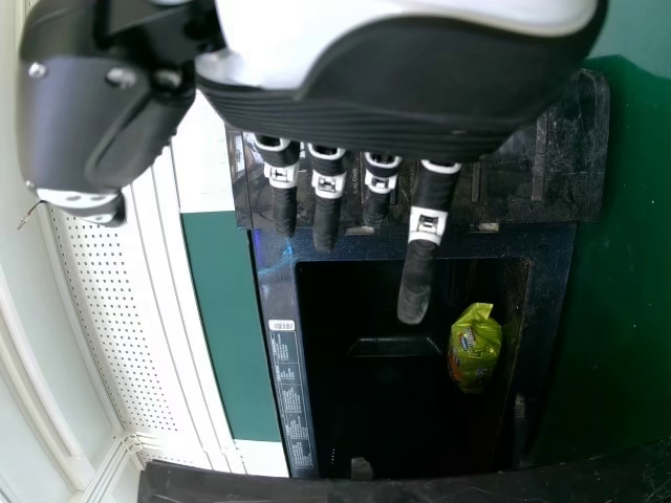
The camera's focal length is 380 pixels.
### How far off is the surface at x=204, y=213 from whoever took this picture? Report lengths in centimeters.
61.1 centimeters

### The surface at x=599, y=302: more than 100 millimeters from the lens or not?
yes

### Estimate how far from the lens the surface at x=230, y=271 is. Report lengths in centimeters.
63.1 centimeters

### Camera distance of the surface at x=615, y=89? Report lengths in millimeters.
211 millimeters

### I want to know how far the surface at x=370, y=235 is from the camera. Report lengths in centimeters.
26.9 centimeters

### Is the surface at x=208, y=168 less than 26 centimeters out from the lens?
no

